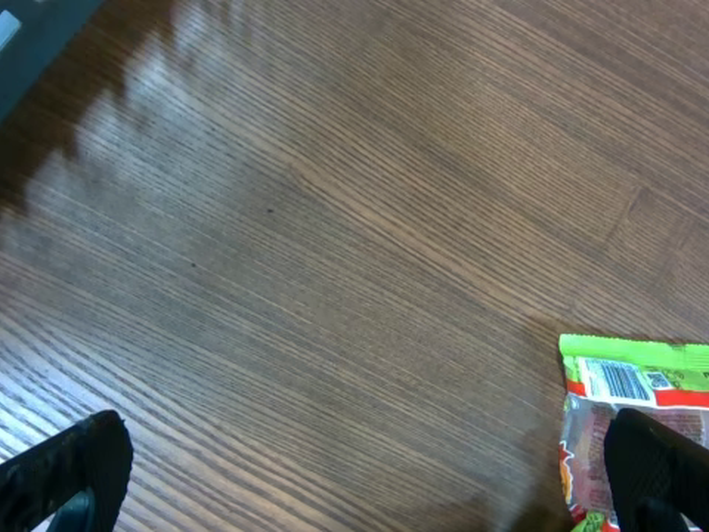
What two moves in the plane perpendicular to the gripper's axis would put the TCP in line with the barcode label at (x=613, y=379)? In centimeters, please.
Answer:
13.0 right and 9.3 down
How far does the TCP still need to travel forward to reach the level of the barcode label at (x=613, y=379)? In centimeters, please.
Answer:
13.2
